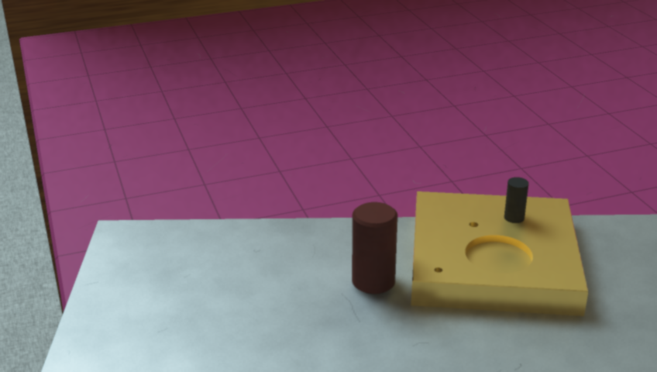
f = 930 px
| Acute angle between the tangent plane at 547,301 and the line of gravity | 0° |
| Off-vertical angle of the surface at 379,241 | 0° |
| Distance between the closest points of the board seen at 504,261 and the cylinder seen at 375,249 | 1 centimetre |
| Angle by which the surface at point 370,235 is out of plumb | 0° |
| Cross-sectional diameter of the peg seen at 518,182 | 1 centimetre |
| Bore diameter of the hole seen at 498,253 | 4 centimetres |
